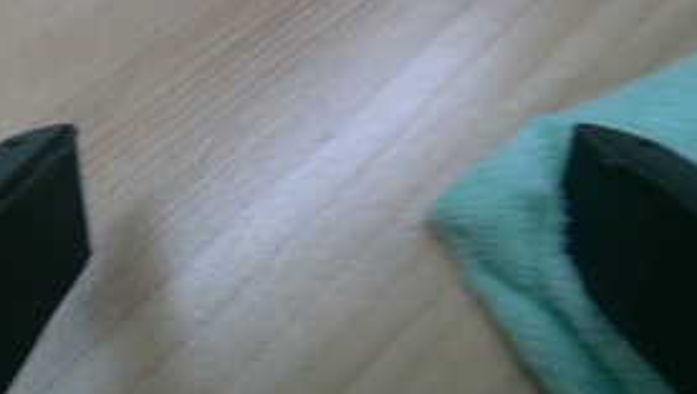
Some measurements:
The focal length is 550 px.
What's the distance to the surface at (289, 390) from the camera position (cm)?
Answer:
About 10.0 cm.
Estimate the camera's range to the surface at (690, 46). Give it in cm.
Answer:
About 12.9 cm.
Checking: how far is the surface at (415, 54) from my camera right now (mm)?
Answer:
About 123 mm.
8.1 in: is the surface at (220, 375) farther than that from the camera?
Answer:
No.
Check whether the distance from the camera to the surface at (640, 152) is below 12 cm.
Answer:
Yes.
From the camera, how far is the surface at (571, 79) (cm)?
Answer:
About 12.4 cm.
